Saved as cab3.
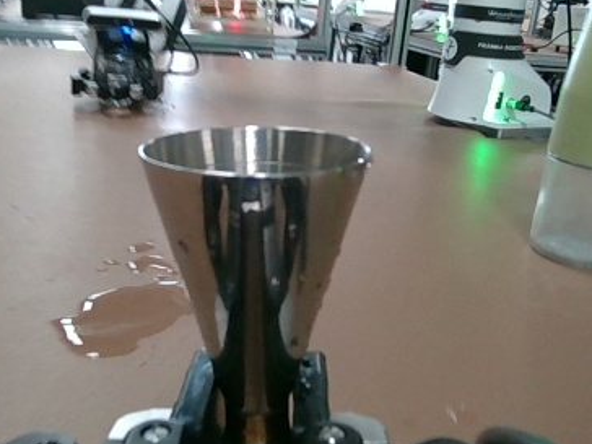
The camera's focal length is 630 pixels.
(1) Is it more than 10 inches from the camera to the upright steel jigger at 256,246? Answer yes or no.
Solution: No.
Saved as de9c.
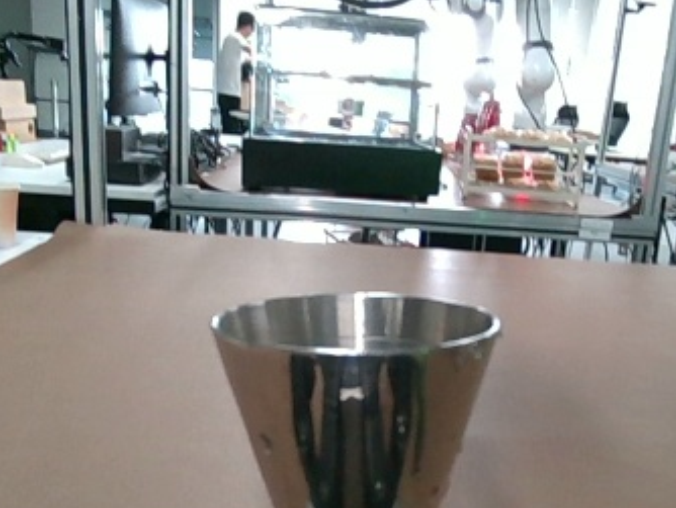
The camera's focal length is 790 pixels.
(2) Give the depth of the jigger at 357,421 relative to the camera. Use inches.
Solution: About 4.6 inches.
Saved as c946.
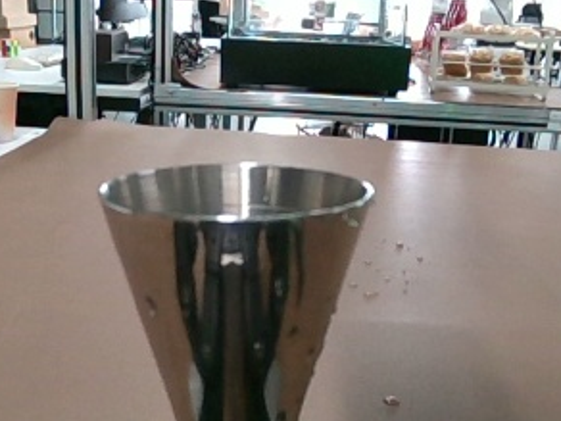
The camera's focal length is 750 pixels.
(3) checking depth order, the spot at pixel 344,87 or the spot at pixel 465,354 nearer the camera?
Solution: The spot at pixel 465,354 is the nearer one.
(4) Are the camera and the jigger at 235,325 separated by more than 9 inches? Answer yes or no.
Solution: No.
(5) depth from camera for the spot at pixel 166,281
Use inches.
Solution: Roughly 4.8 inches from the viewpoint.
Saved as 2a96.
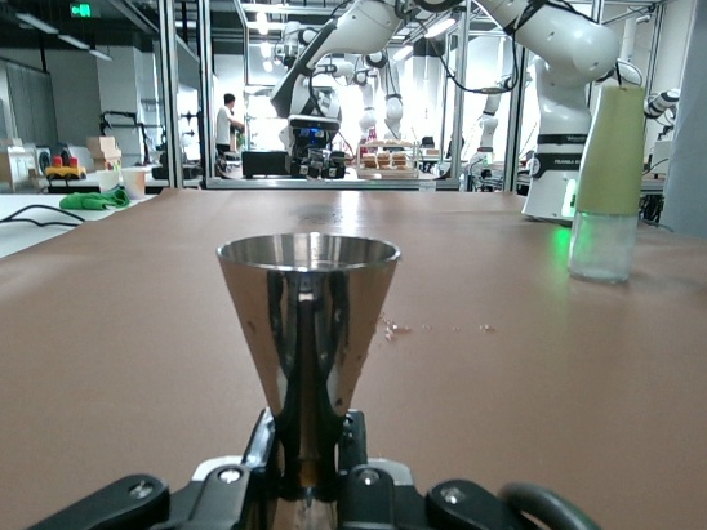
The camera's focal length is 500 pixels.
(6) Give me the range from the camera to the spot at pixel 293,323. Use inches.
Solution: Depth: 4.6 inches.
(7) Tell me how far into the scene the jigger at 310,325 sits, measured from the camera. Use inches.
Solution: Roughly 4.6 inches from the viewpoint.
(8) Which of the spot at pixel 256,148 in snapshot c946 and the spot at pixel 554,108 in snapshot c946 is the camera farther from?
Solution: The spot at pixel 554,108 in snapshot c946 is deeper.
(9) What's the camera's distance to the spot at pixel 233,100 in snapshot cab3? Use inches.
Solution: Roughly 40.6 inches from the viewpoint.
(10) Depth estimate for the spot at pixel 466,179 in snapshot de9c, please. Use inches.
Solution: Around 86.9 inches.
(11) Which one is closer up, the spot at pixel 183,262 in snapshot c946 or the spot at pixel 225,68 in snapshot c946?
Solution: Pretty sure it's the spot at pixel 183,262 in snapshot c946.
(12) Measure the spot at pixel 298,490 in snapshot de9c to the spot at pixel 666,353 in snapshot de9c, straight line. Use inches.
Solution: About 30.5 inches, straight-line.
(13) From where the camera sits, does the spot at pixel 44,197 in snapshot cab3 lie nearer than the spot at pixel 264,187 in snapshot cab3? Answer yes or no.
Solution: No.
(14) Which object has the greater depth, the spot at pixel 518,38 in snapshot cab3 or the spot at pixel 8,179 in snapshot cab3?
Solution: The spot at pixel 518,38 in snapshot cab3 is the more distant one.
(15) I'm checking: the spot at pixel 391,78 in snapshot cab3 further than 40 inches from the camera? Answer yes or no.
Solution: Yes.
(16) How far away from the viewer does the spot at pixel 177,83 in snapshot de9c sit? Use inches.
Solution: The spot at pixel 177,83 in snapshot de9c sits about 74.5 inches away.
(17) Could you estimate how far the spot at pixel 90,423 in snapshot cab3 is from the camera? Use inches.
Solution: The spot at pixel 90,423 in snapshot cab3 sits about 11.6 inches away.
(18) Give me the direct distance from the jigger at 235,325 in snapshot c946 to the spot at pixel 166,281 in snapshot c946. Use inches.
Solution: Best guess: 0.5 inches.
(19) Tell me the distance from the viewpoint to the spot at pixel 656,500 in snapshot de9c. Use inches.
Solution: Roughly 19.0 inches.
